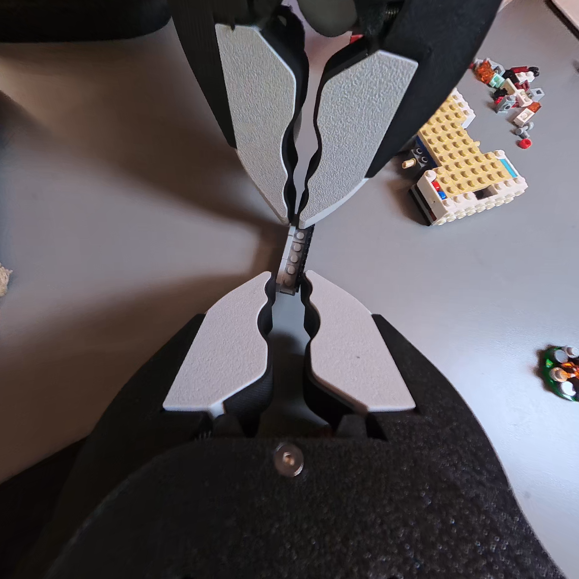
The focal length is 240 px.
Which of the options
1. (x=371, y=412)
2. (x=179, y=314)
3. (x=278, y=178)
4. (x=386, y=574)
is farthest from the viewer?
(x=179, y=314)

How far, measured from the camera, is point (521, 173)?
19.2 cm

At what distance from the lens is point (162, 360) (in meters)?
0.076

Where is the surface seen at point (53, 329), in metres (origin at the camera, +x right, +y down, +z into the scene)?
(-0.139, 0.024, 0.143)

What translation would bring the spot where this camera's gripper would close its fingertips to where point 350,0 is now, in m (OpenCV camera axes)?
(0.020, -0.087, -0.064)

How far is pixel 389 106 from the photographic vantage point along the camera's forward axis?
8.2 cm

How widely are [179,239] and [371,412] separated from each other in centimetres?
15.3

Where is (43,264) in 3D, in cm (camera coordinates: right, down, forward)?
(-15.6, -1.6, 15.4)

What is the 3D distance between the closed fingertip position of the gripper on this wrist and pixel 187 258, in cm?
7.0

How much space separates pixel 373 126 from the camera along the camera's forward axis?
0.290 feet

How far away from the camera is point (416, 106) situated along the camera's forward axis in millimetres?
80

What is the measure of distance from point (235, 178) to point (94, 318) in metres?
0.130

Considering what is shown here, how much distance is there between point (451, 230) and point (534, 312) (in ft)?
0.242

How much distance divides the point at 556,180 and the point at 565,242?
5.5cm

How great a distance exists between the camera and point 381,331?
87mm

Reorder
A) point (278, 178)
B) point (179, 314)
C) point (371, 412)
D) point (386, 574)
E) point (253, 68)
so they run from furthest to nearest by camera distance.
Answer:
point (179, 314) → point (278, 178) → point (253, 68) → point (371, 412) → point (386, 574)

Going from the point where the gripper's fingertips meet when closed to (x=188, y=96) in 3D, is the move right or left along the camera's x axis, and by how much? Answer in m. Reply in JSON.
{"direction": "left", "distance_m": 0.083}

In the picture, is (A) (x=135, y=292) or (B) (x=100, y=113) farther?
(B) (x=100, y=113)

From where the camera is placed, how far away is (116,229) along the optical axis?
16.3cm

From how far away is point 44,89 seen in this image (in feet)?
0.638

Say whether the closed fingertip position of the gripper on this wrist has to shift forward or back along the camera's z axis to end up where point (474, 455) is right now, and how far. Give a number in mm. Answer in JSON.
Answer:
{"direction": "back", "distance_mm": 90}

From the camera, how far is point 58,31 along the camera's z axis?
8.07 inches

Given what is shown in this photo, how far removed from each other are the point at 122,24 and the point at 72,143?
12.3 cm

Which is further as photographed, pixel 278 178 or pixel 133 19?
pixel 133 19

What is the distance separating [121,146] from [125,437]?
209 mm

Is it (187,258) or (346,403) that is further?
(187,258)

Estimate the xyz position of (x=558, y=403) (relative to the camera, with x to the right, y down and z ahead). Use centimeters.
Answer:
(15.9, 6.8, 14.4)
